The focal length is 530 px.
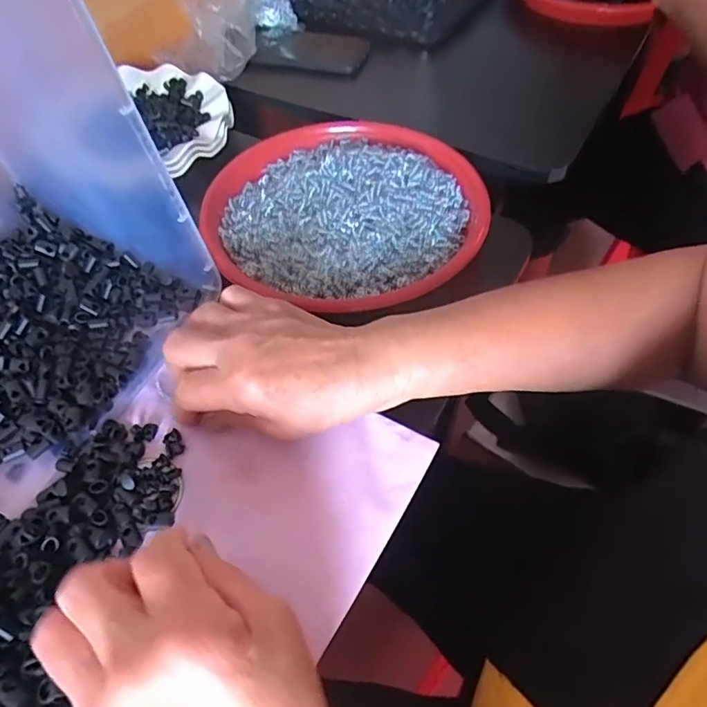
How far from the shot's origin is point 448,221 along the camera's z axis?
44.5 cm

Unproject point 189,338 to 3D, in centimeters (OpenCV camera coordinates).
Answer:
(-9.9, -0.9, 31.7)

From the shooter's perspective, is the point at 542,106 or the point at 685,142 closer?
the point at 542,106

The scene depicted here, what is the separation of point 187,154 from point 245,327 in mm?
260

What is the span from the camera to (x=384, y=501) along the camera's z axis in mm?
317

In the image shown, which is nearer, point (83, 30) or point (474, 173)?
point (83, 30)

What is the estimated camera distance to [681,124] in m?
0.685

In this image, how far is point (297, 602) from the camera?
28.1 cm

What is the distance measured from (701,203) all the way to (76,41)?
0.738 m

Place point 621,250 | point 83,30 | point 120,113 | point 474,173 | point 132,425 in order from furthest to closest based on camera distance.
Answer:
point 621,250 > point 474,173 > point 132,425 > point 120,113 > point 83,30

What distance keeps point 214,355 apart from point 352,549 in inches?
5.45

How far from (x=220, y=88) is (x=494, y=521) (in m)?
0.542

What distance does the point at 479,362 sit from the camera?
1.060 feet

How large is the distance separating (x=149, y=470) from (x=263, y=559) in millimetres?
96

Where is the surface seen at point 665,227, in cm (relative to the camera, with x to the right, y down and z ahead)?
(43.7, -17.6, 73.6)

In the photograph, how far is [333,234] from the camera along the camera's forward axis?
1.440 feet

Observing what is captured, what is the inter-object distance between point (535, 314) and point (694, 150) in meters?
0.537

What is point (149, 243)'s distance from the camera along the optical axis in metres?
0.407

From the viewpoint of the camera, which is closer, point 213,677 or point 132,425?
point 213,677

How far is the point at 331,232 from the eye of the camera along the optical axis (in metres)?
0.439

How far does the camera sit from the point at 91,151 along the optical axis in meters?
0.351

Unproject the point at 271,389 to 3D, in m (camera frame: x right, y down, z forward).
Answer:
(-0.045, 0.020, 0.292)

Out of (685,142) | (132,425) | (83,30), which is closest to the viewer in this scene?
(83,30)
